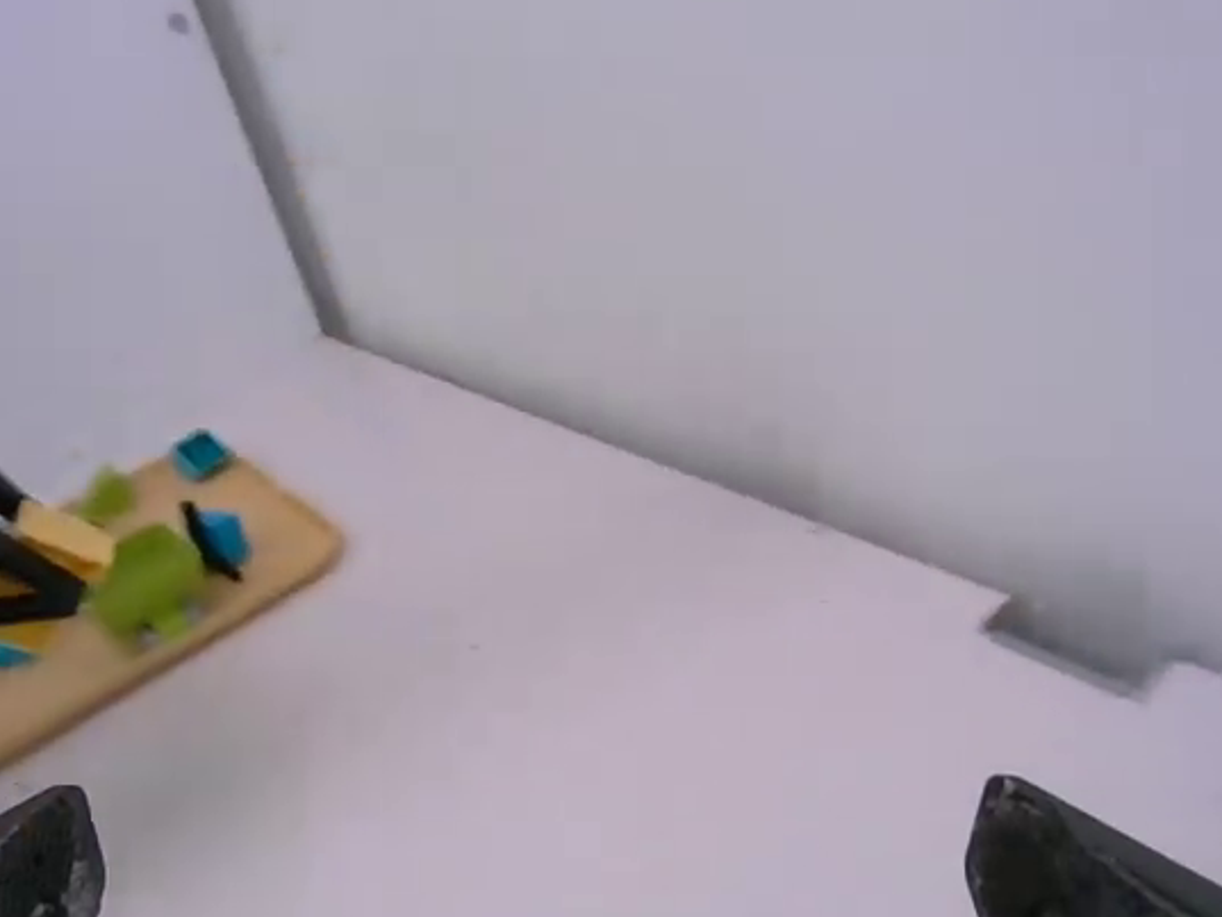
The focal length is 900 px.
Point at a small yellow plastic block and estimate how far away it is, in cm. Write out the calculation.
Pixel: (55, 533)
Edge pixels: (18, 510), (108, 564)
Size in the image = sqrt((108 - 18)^2 + (564 - 510)^2) = 105 px
Physical size ≈ 3.3 cm
Distance = focal length * physical size / size in the image = 900 * 3.3 / 105 = 28.3 cm
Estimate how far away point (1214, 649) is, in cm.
36.0
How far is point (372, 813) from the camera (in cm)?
38.2
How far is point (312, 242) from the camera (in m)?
0.879
